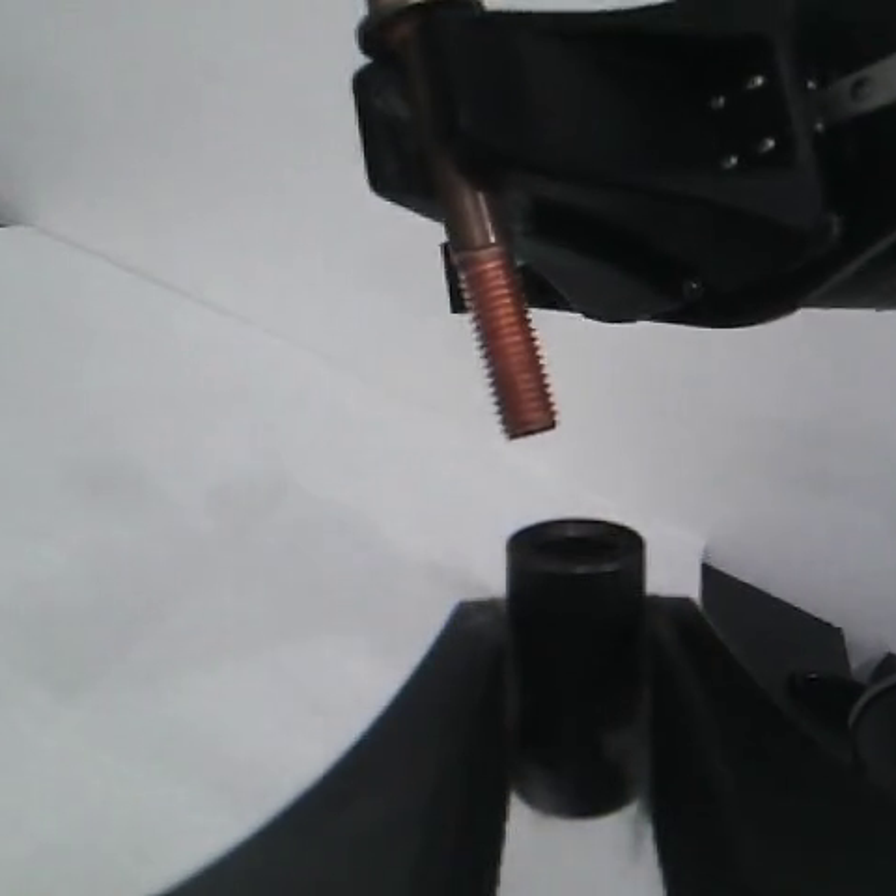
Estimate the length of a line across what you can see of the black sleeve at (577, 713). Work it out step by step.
True span ≈ 3.5 cm
Edge pixels: (574, 519), (580, 818)
Span in the image = sqrt((580 - 574)^2 + (818 - 519)^2) = 299 px
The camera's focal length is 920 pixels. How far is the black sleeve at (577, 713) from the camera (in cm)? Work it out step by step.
Distance = focal length * true span / span in the image = 920 * 3.5 / 299 = 10.8 cm
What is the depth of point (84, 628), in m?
0.425
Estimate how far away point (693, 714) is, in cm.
8.6
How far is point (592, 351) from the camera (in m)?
0.623
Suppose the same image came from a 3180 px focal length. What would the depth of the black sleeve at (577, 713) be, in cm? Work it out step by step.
Distance = focal length * true span / span in the image = 3180 * 3.5 / 299 = 37.2 cm
